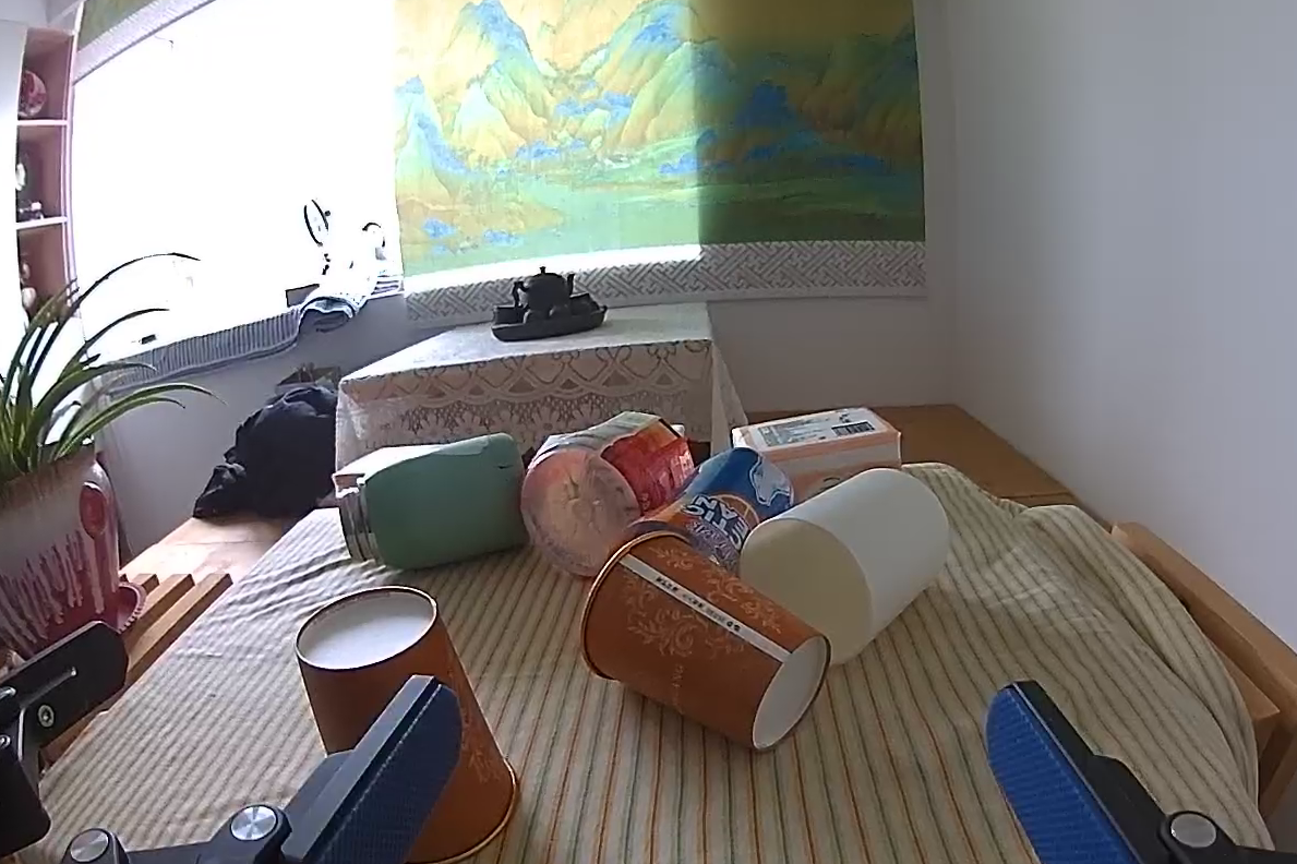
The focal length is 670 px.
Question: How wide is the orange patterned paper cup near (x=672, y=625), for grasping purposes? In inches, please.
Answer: About 2.3 in.

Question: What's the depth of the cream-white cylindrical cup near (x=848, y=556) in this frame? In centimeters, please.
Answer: It's roughly 28.2 cm from the lens.

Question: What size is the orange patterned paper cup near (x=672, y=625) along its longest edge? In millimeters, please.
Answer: Maybe 101 mm.

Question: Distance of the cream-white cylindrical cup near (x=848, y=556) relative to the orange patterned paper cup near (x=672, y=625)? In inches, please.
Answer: Estimated: 3.2 in.

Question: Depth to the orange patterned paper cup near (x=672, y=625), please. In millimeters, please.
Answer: Roughly 257 mm.

